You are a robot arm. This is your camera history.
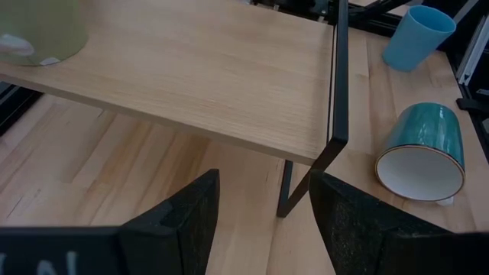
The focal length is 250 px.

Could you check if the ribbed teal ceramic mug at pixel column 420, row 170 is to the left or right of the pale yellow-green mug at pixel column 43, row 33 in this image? right
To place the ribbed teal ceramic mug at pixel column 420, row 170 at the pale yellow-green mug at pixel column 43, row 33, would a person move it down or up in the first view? up
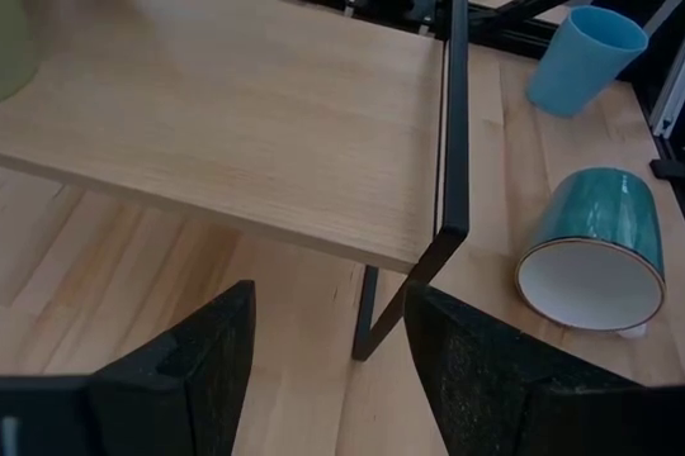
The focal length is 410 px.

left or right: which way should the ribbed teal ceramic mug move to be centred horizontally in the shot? left
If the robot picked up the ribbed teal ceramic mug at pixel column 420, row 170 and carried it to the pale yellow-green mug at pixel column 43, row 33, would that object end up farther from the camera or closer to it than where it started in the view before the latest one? closer
